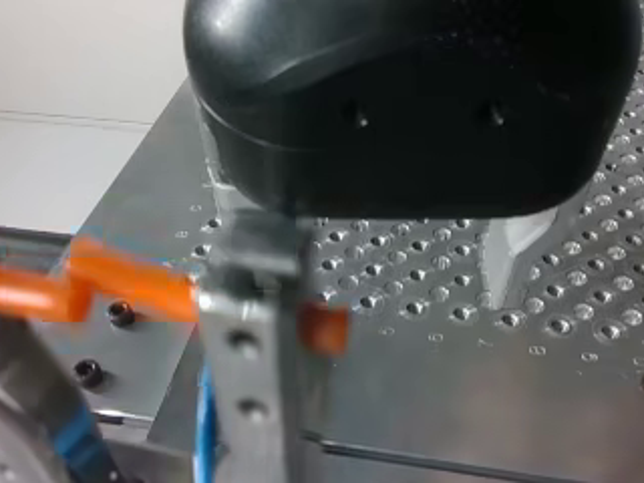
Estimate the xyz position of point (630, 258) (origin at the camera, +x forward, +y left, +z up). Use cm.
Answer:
(28.1, -14.4, -0.8)

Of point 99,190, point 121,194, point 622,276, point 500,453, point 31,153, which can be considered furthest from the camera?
point 31,153

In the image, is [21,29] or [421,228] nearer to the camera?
[421,228]

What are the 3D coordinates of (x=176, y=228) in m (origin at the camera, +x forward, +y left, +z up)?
(0.298, 0.070, 0.006)

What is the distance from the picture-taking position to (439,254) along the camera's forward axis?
28.3 cm

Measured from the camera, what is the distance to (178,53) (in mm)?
1429

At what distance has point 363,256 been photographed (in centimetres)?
28.3

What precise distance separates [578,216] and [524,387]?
11.3 cm

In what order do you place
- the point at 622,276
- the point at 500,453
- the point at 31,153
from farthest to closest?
the point at 31,153
the point at 622,276
the point at 500,453

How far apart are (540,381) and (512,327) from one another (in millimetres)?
27

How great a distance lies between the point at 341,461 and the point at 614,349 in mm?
120

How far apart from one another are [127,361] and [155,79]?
136.2cm

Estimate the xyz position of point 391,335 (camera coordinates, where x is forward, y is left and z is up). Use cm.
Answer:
(24.8, -2.8, -3.8)

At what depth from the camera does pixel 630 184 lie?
1.060 ft

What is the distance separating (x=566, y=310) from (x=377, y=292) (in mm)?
81

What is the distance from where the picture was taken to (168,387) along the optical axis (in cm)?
22.7

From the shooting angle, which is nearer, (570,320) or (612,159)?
(570,320)

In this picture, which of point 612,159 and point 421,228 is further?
point 612,159

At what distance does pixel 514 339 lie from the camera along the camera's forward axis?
0.25 metres

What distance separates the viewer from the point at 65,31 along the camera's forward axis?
56.99 inches

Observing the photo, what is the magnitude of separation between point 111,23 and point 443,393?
4.600 feet

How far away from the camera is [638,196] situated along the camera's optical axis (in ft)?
1.03

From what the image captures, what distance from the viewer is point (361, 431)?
215 mm
